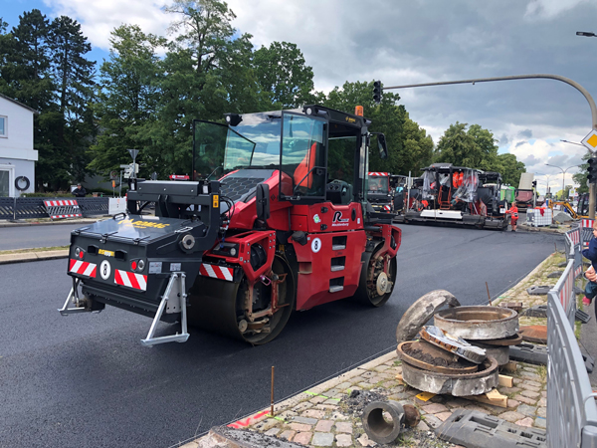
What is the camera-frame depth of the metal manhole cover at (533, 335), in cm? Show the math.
Edges: (519, 333), (547, 335)
True size parallel to the image plane ≈ 34.3 cm
Apparent size = sqrt((547 - 519)^2 + (335 - 333)^2) = 28 px
Focal length ≈ 470 px
Depth = focal length * true size / apparent size = 470 * 34.3 / 28 = 575.7 cm
